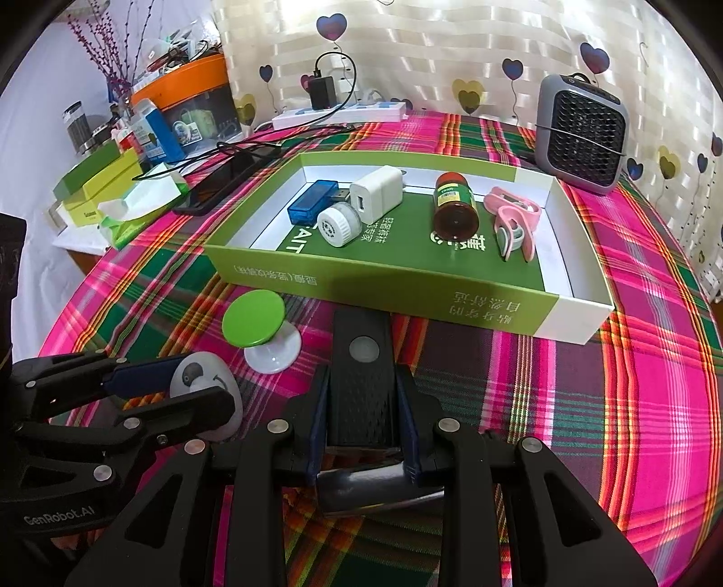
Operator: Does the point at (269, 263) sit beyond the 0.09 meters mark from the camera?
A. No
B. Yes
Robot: B.
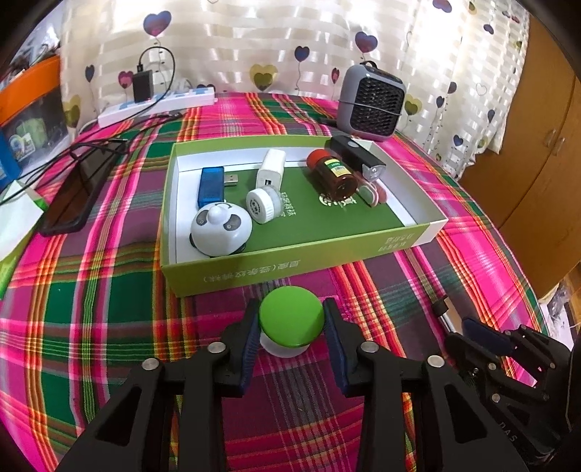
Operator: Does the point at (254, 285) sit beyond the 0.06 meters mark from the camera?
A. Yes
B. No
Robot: A.
